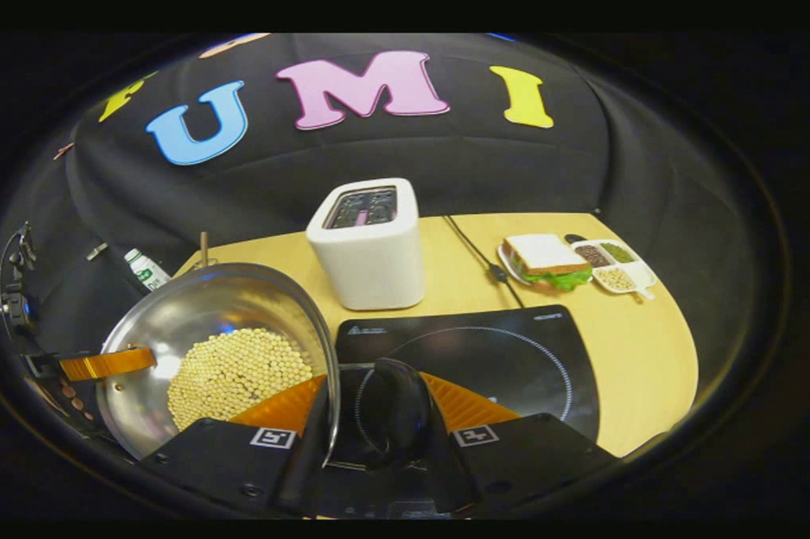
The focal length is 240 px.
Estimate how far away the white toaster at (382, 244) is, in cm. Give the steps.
True size ≈ 10.8 cm
Opposite edges: (314, 251), (420, 241)
Size in the image = √((420 − 314)² + (251 − 241)²) = 106 px
Distance from the camera = focal length × true size ÷ size in the image = 240 × 10.8 ÷ 106 = 24.5 cm
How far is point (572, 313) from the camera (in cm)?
23.3
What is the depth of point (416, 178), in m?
0.500
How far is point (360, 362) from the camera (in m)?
0.225
